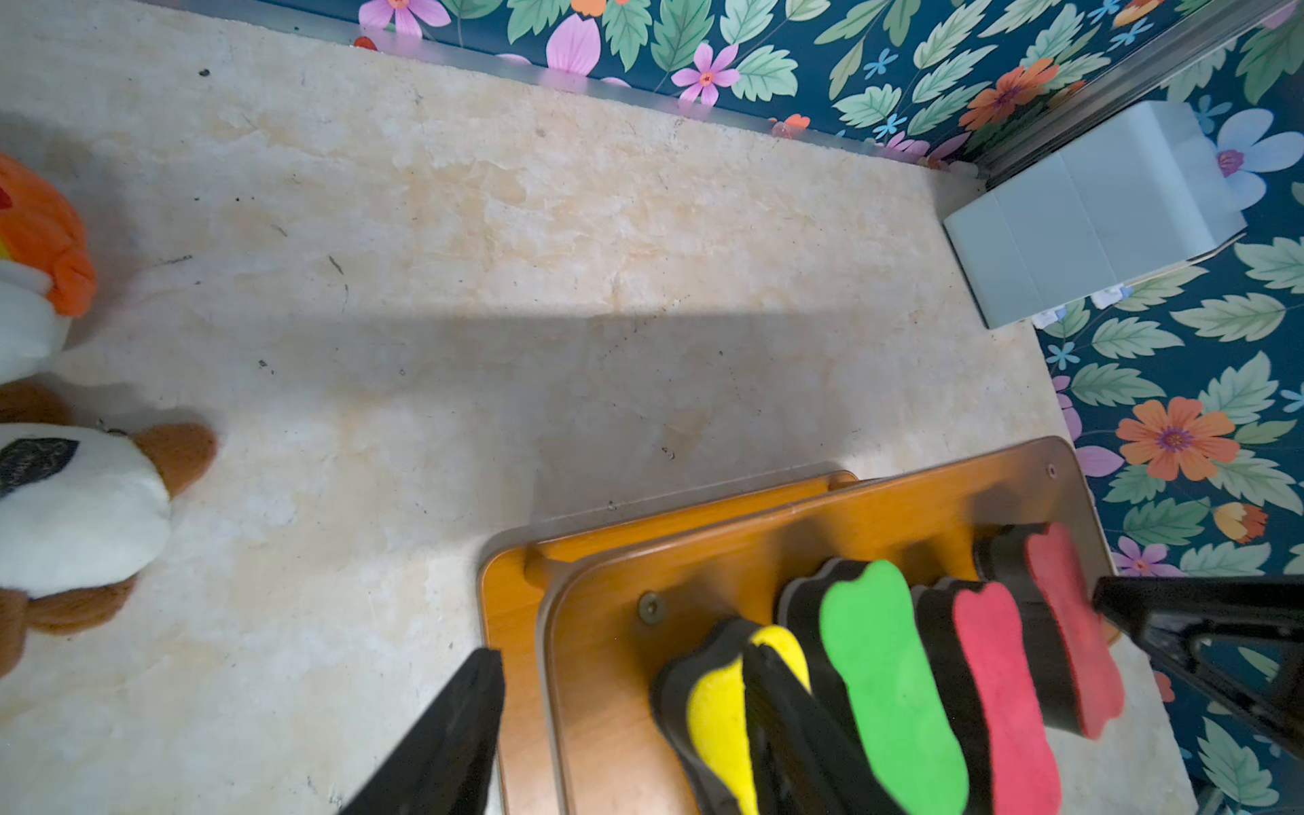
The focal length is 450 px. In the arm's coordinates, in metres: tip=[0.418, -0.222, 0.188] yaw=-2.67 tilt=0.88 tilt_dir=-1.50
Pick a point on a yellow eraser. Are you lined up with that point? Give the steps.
Yellow eraser: at (711, 714)
Where the gripper would land if lowered vertically: (587, 649)
Gap right in the image ≈ 0.025 m
Gap up in the image ≈ -0.013 m
Image right, in the arm's axes = (cos(yaw), sin(yaw)) = (cos(-2.67), sin(-2.67)) = (-0.891, -0.454)
Image up, in the arm's axes = (-sin(yaw), cos(yaw)) = (0.454, -0.891)
Move = gap right × image right + gap up × image up = 0.025 × (-0.891, -0.454) + (-0.013) × (0.454, -0.891) = (-0.028, 0.000) m
Target = tip + move = (0.418, -0.222) + (-0.028, 0.000) = (0.390, -0.222) m
Length of the move = √((-0.028)² + 0.000²) = 0.028 m
Lined up (within 0.02 m)? 0.028 ≥ 0.02, so no
